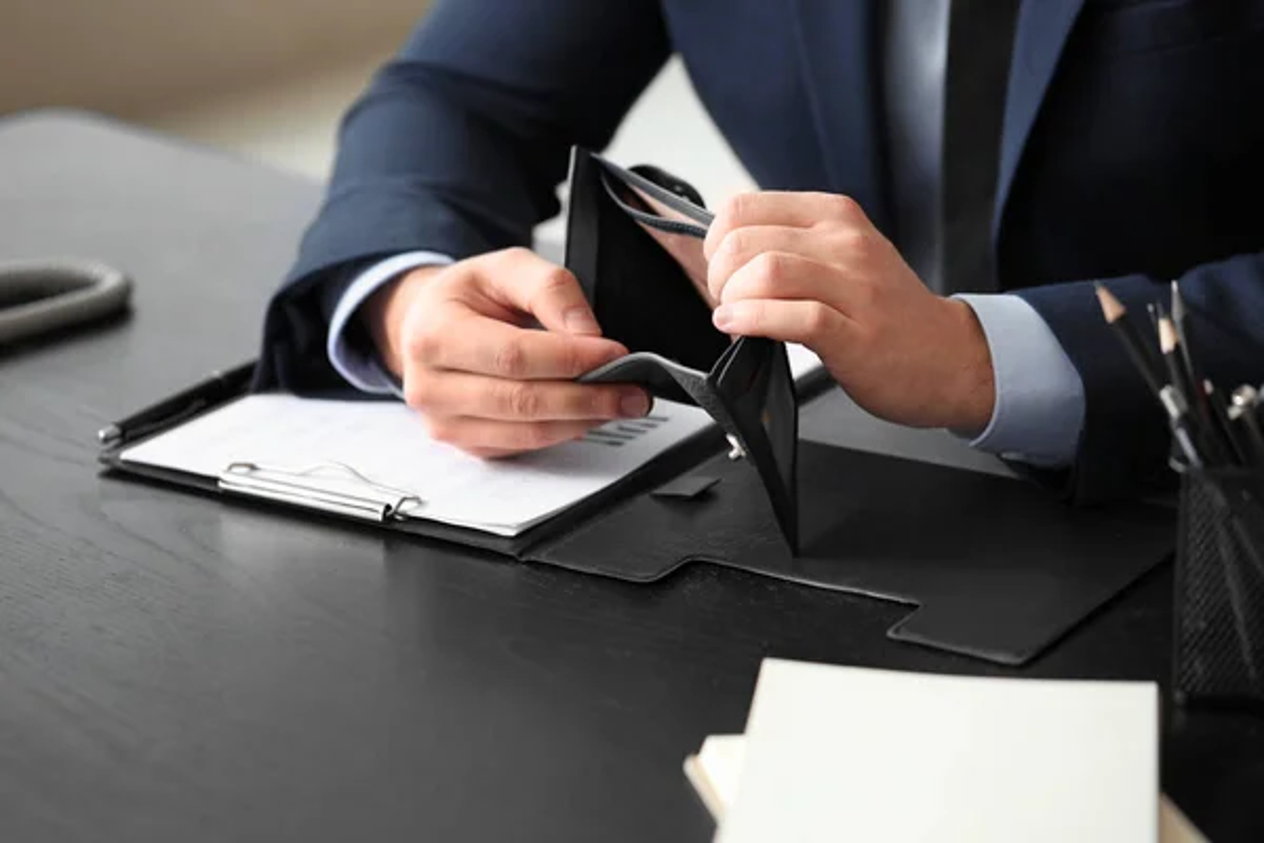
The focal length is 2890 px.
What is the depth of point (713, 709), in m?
1.111
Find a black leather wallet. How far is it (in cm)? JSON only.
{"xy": [675, 319], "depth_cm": 133.4}
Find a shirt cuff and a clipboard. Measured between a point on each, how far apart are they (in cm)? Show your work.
Shirt cuff: pixel (1029, 386), depth ≈ 126.9 cm
Clipboard: pixel (734, 504), depth ≈ 127.1 cm
Difference in the image plane ≈ 13.9 cm
Depth difference = 127.1 - 126.9 = 0.2 cm
Total distance = sqrt(difference in the image plane^2 + depth difference^2) = sqrt(13.9^2 + 0.2^2) = 13.9 cm
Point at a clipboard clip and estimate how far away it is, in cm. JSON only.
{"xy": [319, 489], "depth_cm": 130.8}
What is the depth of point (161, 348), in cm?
155.8
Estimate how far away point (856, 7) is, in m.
1.578
